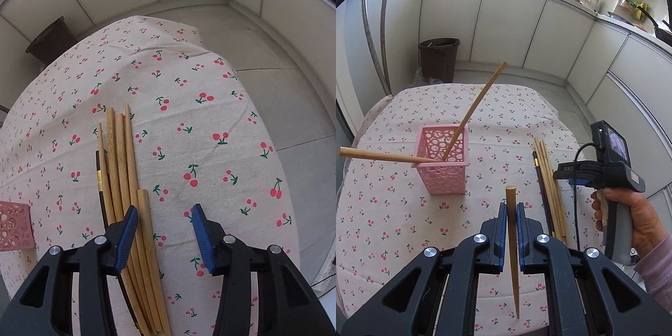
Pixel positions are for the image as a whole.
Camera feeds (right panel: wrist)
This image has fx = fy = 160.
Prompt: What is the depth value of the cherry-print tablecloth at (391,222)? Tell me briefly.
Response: Depth: 214 millimetres.

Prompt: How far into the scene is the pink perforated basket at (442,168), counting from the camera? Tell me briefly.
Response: About 192 millimetres from the camera.

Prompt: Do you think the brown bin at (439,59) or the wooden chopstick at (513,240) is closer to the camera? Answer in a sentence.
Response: I'd say the wooden chopstick.

